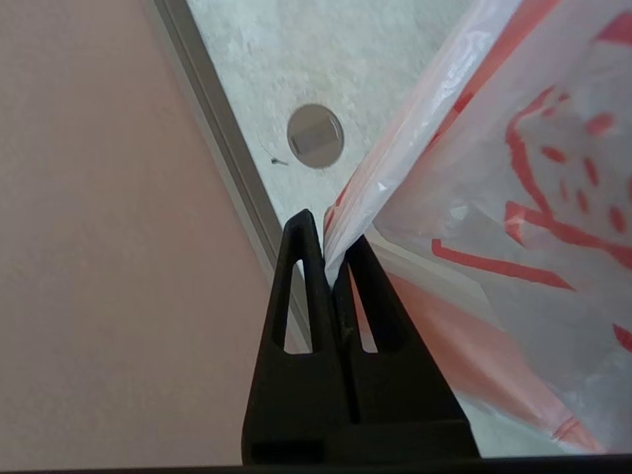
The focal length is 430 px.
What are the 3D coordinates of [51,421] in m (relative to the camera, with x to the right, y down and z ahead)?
(-0.175, 0.121, 0.265)

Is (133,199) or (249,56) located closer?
(133,199)

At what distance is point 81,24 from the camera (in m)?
0.336

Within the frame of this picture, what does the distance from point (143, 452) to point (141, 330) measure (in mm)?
90

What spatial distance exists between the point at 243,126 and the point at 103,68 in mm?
148

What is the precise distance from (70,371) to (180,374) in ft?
0.291

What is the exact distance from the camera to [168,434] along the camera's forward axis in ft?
1.072

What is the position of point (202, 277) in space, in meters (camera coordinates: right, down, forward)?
(-0.105, 0.037, 0.383)

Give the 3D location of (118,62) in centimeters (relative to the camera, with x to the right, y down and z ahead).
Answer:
(-17.1, -15.0, 35.7)

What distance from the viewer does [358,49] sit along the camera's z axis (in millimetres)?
370

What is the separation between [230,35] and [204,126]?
9.4 cm

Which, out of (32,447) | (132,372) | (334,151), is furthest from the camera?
(334,151)

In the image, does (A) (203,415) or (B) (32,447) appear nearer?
(B) (32,447)

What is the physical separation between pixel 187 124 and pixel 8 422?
0.914 feet

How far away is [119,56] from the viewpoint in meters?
0.358

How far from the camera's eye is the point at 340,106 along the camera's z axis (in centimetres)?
39.6

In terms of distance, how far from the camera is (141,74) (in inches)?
14.65

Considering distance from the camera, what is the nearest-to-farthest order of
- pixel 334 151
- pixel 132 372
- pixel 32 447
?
pixel 32 447 < pixel 132 372 < pixel 334 151

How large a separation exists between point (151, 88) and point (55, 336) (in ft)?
0.749

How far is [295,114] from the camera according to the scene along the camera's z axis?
1.374 feet

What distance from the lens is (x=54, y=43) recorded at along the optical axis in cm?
31.6

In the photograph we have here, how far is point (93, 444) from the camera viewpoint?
0.927 ft
